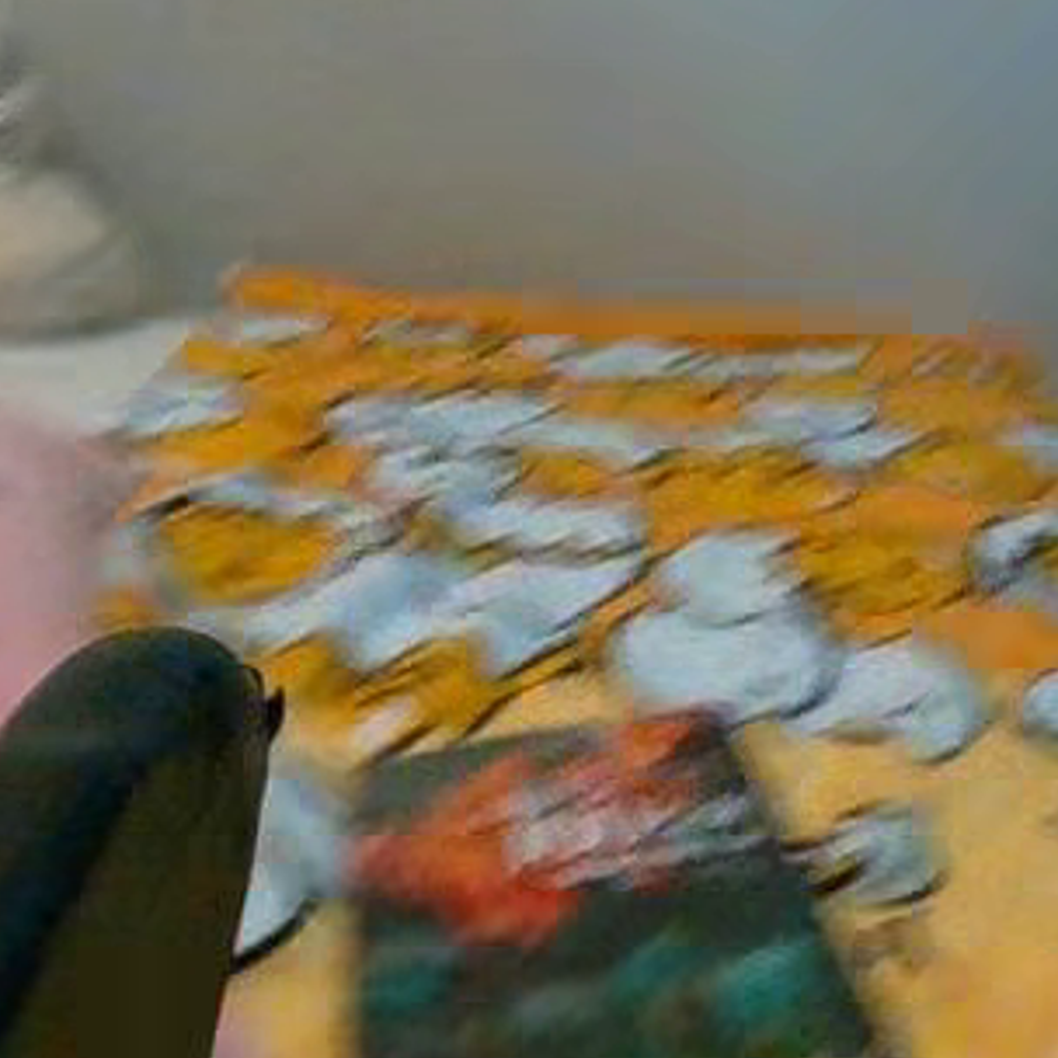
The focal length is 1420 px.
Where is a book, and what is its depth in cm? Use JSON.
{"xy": [607, 1000], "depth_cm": 38.4}
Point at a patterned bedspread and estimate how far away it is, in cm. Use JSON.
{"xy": [461, 513], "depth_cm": 83.7}
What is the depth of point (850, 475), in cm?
96.0
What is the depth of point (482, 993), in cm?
39.1
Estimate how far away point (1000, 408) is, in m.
1.15
